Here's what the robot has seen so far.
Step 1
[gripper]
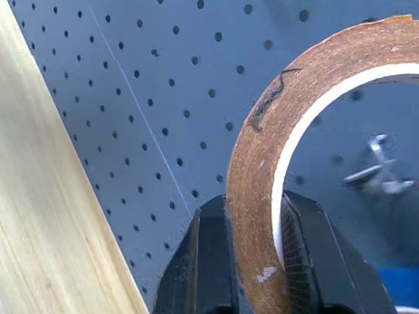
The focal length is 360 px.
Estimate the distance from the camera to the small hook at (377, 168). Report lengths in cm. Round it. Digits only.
17
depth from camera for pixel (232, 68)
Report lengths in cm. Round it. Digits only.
22
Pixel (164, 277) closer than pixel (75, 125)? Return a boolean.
True
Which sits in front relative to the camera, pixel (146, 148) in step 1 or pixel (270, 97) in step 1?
pixel (270, 97) in step 1
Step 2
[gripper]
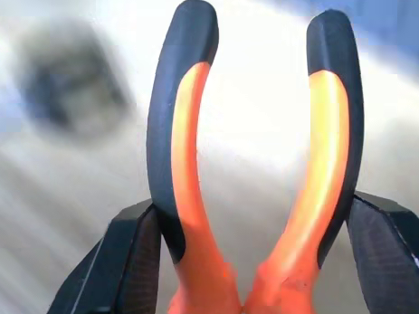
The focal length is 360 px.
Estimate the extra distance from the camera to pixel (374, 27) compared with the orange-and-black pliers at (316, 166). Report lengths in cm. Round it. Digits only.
13
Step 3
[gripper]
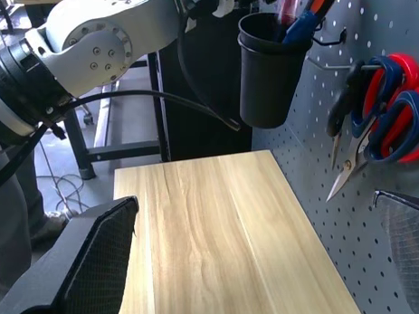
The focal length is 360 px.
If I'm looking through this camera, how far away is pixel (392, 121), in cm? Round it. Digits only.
28
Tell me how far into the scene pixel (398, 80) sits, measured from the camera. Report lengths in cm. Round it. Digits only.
27
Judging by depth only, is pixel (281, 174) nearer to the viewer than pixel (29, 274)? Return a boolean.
False
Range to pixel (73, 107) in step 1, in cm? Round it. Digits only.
33
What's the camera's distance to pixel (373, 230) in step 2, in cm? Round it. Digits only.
8
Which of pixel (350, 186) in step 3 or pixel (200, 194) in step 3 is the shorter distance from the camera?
pixel (350, 186) in step 3
